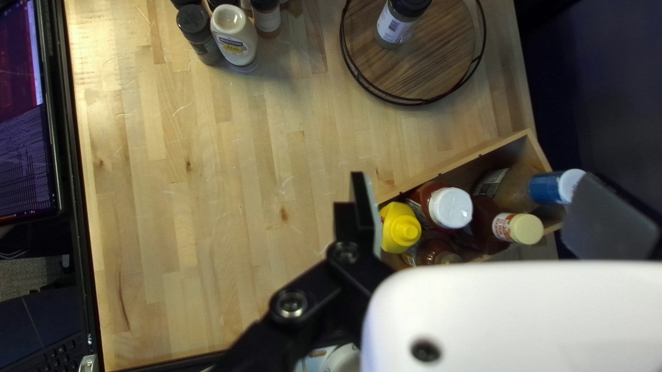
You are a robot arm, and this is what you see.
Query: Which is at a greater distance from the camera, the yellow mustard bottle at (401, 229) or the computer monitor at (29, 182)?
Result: The computer monitor
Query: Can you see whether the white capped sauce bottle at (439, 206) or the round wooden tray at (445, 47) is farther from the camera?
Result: The round wooden tray
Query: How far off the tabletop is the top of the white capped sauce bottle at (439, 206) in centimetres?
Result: 16.1 cm
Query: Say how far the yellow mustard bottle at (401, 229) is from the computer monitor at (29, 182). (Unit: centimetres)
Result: 58.2 cm
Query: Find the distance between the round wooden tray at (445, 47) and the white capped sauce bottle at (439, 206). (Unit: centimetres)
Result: 30.4 cm
